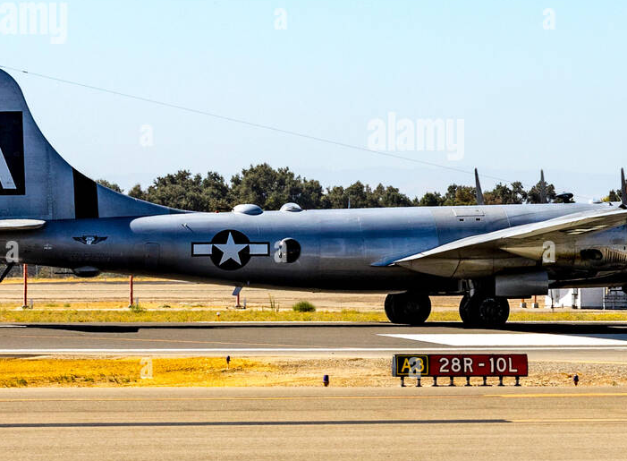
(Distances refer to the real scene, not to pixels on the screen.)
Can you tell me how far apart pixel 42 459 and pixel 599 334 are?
87.8 ft

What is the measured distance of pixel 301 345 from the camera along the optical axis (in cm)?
3323

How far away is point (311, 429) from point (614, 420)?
4.86m

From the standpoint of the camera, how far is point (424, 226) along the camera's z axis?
139 feet

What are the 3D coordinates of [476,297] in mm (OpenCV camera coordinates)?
(6061, 2509, 42192)

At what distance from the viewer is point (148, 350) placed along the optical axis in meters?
32.1

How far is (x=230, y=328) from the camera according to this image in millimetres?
40594

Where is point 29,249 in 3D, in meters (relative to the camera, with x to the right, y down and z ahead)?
(-9.76, 0.63, 40.36)

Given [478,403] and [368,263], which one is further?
[368,263]

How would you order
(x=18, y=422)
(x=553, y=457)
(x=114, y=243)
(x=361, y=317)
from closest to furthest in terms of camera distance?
(x=553, y=457) → (x=18, y=422) → (x=114, y=243) → (x=361, y=317)

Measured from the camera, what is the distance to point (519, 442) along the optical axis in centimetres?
1607

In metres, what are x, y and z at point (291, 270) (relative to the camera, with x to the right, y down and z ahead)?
(-0.78, 1.43, 41.00)

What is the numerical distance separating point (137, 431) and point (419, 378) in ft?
28.1

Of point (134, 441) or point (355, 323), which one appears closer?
point (134, 441)

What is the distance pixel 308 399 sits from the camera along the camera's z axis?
2126 centimetres

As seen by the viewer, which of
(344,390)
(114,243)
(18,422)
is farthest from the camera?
(114,243)

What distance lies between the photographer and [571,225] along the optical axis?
39.2m

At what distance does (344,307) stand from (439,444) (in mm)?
46444

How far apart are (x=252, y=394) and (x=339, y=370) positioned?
18.1 ft

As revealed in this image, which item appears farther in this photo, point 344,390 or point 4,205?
point 4,205

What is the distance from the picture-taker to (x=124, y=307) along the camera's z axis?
61.8 meters

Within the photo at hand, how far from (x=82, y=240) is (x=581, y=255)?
17.8 m

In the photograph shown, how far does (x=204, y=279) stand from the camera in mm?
41168
